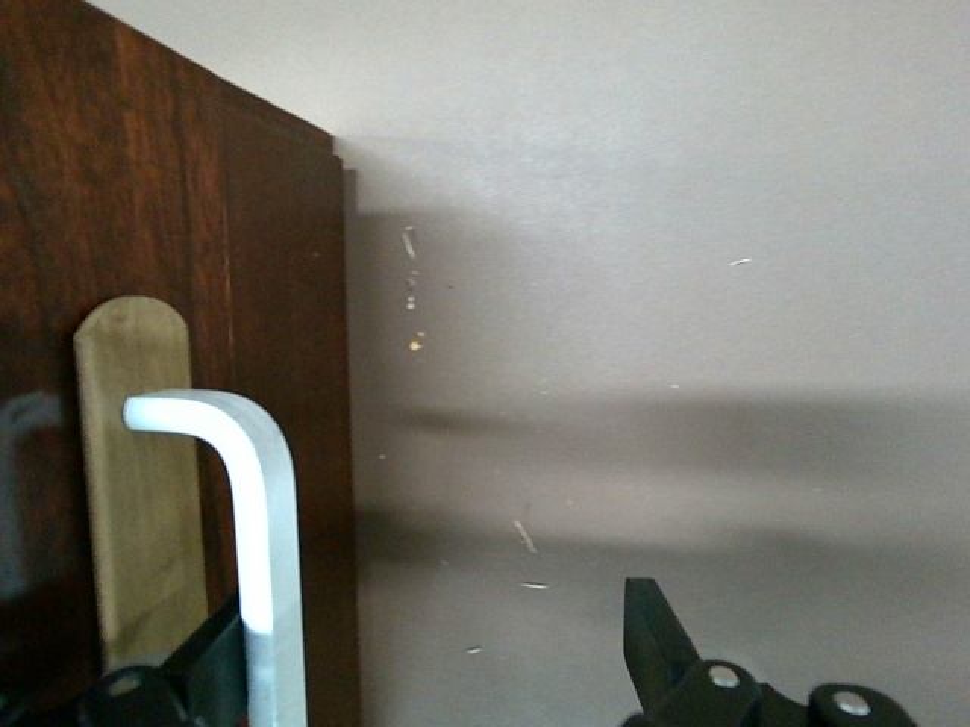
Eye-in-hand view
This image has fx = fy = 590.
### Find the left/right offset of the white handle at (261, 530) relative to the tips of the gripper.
1.5 inches left.

